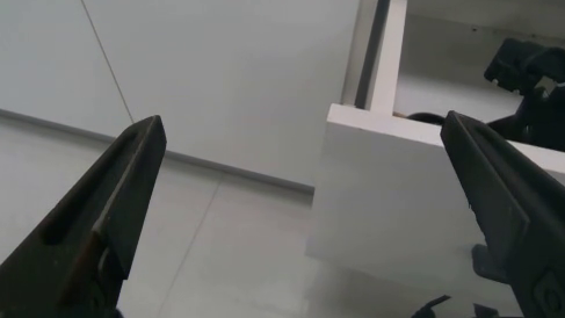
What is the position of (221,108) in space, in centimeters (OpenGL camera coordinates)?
(-9.8, 8.1, -59.1)

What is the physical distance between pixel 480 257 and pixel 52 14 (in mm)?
609

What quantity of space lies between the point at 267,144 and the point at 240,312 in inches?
11.16

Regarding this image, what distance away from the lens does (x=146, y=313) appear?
63.0 centimetres

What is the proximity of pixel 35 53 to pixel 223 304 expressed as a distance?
0.52 m

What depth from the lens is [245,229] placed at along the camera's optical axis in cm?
71.7

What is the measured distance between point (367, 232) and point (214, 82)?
0.34 metres

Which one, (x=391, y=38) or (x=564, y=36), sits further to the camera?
(x=564, y=36)

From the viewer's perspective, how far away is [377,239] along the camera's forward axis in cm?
32.5

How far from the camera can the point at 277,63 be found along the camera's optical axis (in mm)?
491

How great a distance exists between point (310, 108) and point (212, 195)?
31.7cm

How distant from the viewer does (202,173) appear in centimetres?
78.3

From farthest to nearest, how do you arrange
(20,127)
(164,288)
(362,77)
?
(20,127) → (164,288) → (362,77)

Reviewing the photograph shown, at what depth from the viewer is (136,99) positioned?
634mm

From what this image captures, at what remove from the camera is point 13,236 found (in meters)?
0.70

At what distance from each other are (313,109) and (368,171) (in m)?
0.28

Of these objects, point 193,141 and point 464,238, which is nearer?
point 464,238

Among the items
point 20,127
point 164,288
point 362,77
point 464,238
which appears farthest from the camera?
point 20,127

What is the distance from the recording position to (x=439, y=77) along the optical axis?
0.52 meters

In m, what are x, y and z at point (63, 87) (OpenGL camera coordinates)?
(-0.393, 0.128, -0.658)

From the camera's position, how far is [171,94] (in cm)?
60.1

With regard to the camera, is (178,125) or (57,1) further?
(178,125)

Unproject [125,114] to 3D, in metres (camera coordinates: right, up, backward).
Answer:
(-0.285, 0.082, -0.674)
